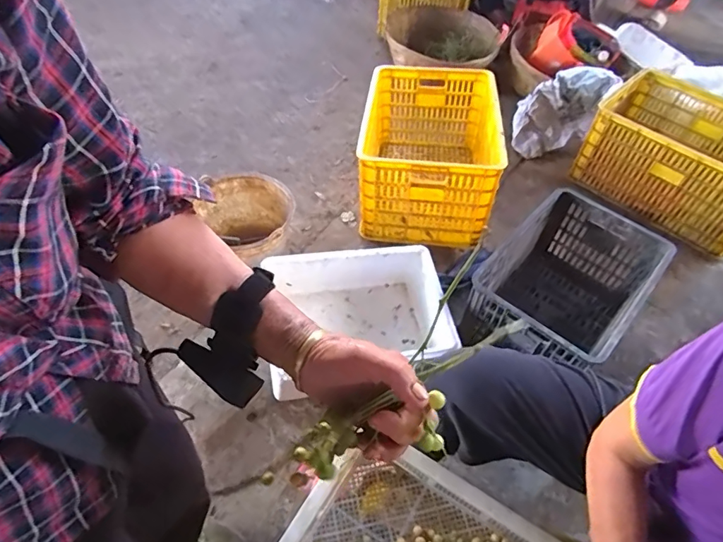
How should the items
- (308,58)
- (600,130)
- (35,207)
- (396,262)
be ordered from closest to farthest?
(35,207), (396,262), (600,130), (308,58)

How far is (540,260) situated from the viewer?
1.503 meters

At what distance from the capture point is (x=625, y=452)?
583mm

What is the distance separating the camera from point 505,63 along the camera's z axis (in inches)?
86.31

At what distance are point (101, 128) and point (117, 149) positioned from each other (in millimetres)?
15

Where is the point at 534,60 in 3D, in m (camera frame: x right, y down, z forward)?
(0.717, -0.872, 1.936)

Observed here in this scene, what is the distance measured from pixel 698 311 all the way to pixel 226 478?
149.3 centimetres

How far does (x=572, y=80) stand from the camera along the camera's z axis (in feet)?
6.022

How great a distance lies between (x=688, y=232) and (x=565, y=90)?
2.306ft

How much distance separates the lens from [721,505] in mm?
525

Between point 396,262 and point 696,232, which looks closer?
point 396,262

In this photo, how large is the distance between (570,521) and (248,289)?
1091 mm

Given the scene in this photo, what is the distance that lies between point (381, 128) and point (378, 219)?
1.929ft

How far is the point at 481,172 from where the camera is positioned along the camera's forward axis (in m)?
1.281

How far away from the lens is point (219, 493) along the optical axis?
41.76 inches

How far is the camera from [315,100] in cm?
215.9

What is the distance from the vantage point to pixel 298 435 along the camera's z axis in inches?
45.86

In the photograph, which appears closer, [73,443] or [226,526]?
[73,443]

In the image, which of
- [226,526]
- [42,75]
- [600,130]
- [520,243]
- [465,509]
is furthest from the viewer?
[600,130]

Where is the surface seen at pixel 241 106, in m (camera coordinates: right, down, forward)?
(-0.531, -0.732, 2.077)

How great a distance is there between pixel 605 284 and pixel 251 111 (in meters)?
1.574

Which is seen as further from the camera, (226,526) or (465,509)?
(226,526)

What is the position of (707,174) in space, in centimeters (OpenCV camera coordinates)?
(107.0, -29.8, 144.9)
